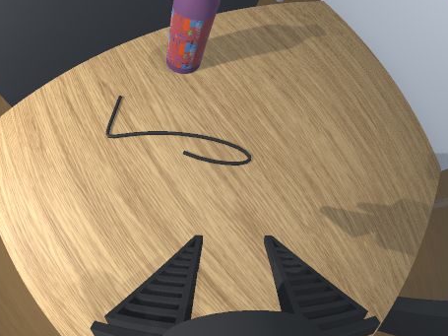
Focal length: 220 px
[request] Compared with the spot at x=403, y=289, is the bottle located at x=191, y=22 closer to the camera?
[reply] yes
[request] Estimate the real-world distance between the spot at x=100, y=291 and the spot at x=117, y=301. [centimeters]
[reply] 2.9 cm
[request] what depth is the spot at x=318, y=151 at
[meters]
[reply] 0.407 m
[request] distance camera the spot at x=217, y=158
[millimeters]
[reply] 344 mm
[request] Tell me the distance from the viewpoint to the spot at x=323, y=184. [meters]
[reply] 0.390 m
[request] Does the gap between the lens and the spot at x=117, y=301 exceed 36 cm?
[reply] no
